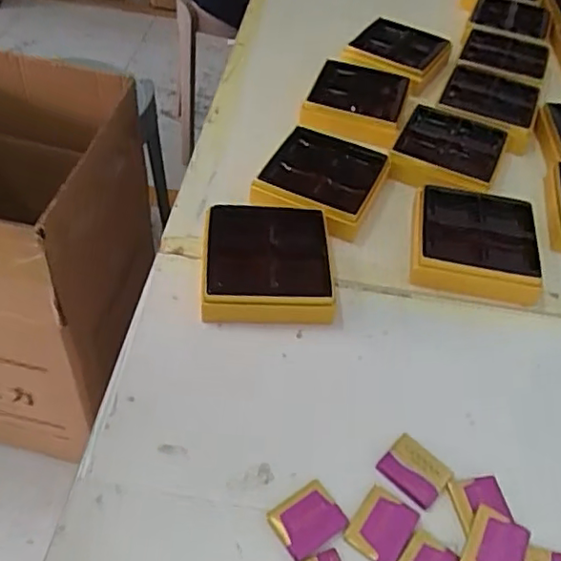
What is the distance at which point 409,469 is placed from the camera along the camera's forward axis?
1.282 feet

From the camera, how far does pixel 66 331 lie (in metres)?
0.835

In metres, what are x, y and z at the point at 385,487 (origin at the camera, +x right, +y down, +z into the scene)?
(0.065, 0.127, 0.382)

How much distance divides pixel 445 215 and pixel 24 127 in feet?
2.637

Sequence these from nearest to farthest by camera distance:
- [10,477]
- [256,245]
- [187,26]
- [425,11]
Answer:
[256,245], [425,11], [10,477], [187,26]

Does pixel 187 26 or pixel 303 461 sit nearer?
pixel 303 461

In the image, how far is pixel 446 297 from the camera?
492 mm

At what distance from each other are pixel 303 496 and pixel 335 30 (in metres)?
0.839

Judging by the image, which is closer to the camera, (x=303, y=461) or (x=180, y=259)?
(x=303, y=461)

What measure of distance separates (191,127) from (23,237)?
143.8 cm

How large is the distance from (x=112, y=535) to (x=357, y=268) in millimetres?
267

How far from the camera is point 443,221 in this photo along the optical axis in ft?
1.673

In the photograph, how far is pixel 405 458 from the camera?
0.394 m

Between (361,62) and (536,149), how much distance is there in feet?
0.707

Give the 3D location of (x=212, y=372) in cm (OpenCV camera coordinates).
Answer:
(-4.8, 6.4, 42.8)

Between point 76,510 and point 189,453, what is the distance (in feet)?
0.240

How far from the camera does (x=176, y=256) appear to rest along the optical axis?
0.495m

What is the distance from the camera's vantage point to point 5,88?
992 millimetres

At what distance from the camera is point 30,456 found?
114.0 cm

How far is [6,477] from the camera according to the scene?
44.36 inches

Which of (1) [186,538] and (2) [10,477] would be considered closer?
(1) [186,538]

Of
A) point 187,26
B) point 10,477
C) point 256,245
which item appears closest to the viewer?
point 256,245

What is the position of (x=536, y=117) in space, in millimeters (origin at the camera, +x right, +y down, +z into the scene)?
(261, -166, 626)
